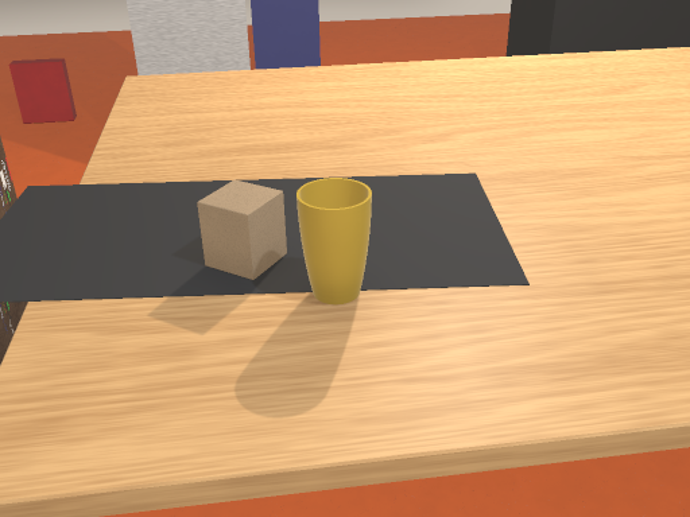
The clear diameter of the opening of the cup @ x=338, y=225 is 2.7 inches.
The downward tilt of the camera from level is 30°.
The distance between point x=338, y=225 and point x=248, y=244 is 5.0 inches.
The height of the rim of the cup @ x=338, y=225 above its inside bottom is 4.4 inches.
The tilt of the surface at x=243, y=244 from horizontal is 90°.
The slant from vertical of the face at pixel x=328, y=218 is 1°.
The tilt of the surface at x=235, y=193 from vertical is 90°.
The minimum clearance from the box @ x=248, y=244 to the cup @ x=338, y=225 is 2.2 inches.
